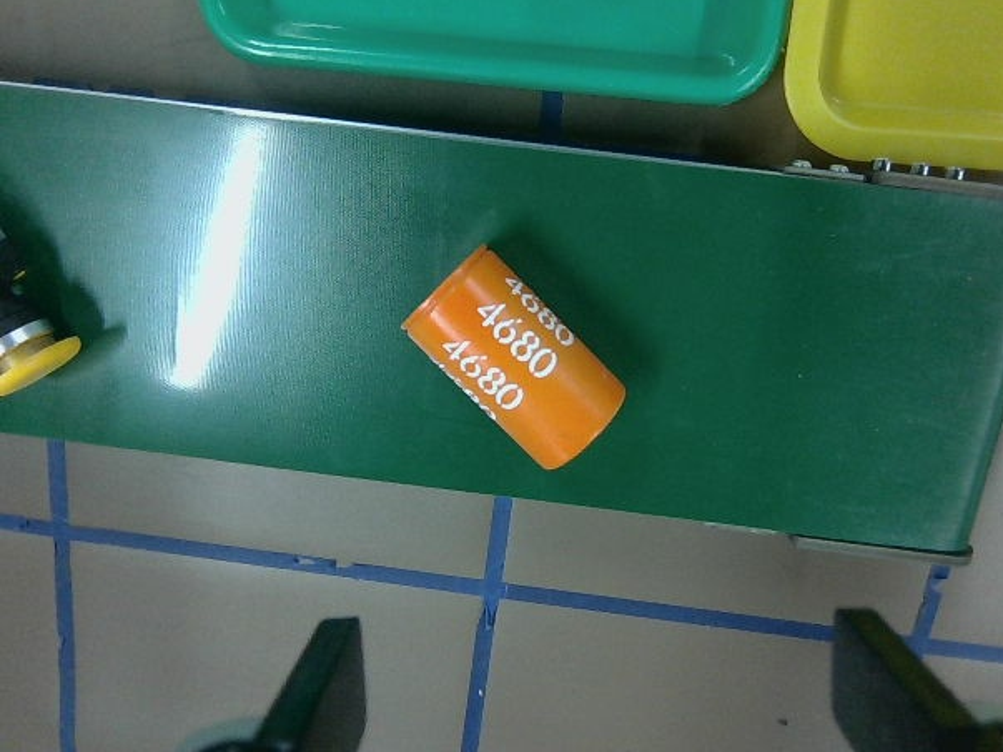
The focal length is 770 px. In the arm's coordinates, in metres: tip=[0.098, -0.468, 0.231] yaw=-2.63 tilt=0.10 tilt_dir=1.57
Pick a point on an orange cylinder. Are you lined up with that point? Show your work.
Orange cylinder: pixel (486, 328)
Going straight down, the gripper lands at: (585, 434)
Gap right in the image ≈ -0.036 m
Gap up in the image ≈ 0.042 m
Image right, in the arm's axes = (cos(yaw), sin(yaw)) = (cos(-2.63), sin(-2.63)) = (-0.872, -0.490)
Image up, in the arm's axes = (-sin(yaw), cos(yaw)) = (0.490, -0.872)
Move = gap right * image right + gap up * image up = -0.036 * (-0.872, -0.490) + 0.042 * (0.490, -0.872) = (0.052, -0.019) m
Goal = tip + move = (0.098, -0.468) + (0.052, -0.019) = (0.150, -0.487) m
Distance to move = sqrt(0.052^2 + (-0.019)^2) = 0.055 m
Lined up (within 0.02 m)? 0.055 >= 0.02, so no
